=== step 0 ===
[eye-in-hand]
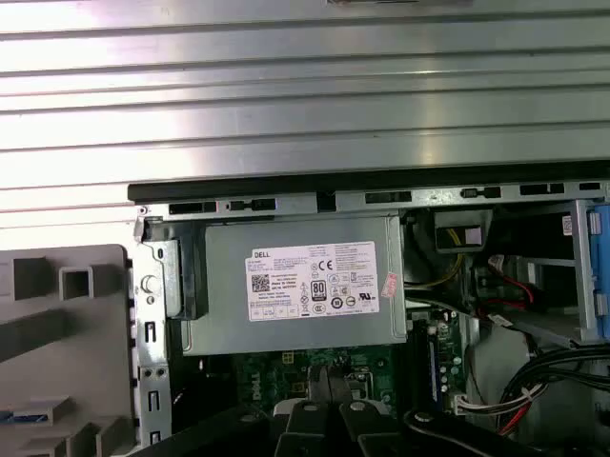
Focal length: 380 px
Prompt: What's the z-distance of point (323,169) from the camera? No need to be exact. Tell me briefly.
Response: 384 mm from the camera.

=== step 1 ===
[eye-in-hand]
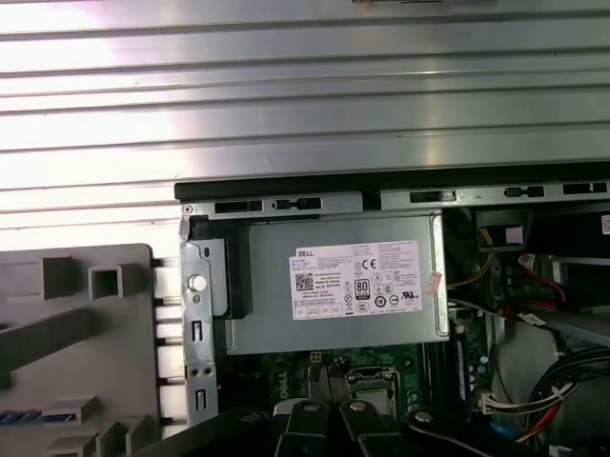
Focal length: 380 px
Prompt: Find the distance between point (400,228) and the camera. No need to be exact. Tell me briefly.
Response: Depth: 226 mm.

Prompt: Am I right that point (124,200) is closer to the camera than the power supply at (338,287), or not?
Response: No.

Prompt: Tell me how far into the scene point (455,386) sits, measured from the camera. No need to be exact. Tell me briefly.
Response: Somewhere near 356 mm.

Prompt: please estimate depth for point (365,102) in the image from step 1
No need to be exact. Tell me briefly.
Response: Roughly 387 mm from the viewpoint.

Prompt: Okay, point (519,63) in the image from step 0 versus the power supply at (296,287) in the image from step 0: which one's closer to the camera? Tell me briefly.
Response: The power supply at (296,287) in the image from step 0 is closer to the camera.

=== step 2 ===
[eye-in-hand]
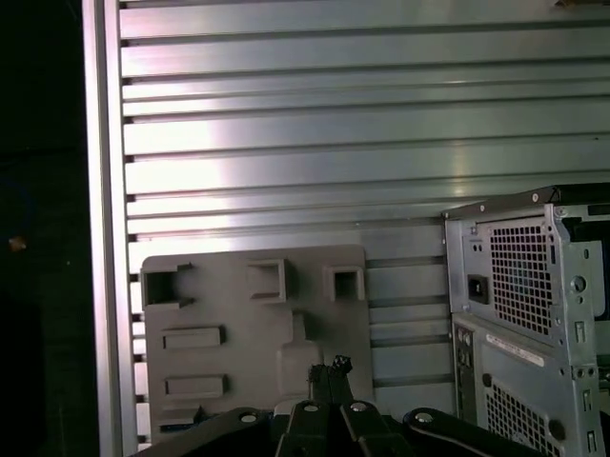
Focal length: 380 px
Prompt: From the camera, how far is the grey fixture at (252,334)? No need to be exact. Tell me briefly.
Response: That's 366 mm.

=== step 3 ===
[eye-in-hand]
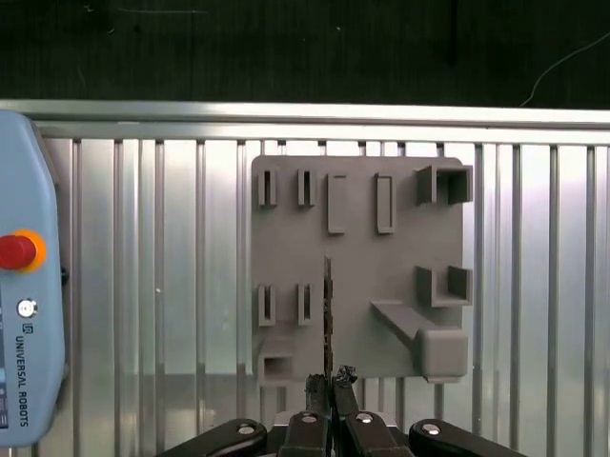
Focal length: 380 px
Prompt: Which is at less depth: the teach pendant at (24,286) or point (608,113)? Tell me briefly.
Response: Looks like the teach pendant at (24,286).

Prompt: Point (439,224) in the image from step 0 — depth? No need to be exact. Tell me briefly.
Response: About 229 mm.

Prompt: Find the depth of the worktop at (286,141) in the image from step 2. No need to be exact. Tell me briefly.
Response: 379 mm from the camera.

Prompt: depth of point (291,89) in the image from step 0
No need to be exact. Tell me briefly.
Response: I'd estimate 385 mm.

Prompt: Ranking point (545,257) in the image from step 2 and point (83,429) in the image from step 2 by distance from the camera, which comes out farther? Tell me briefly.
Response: Point (83,429) in the image from step 2 is deeper.

